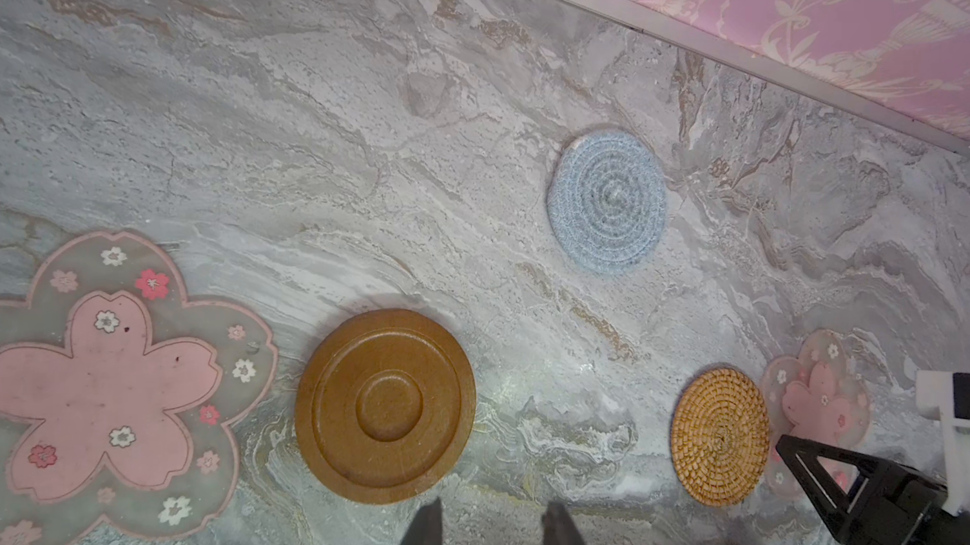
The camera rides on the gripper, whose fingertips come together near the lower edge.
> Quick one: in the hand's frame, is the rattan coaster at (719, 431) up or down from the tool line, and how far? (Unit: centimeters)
18.6 centimetres down
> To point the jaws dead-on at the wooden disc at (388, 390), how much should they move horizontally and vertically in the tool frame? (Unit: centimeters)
6.2 centimetres to the left; 9.3 centimetres down
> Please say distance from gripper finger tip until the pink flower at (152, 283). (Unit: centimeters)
Around 23.4 centimetres
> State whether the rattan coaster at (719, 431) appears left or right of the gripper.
Right
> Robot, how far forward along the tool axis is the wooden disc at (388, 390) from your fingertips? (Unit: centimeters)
Around 15.2 centimetres
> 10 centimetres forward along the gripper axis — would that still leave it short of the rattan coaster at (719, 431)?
Yes
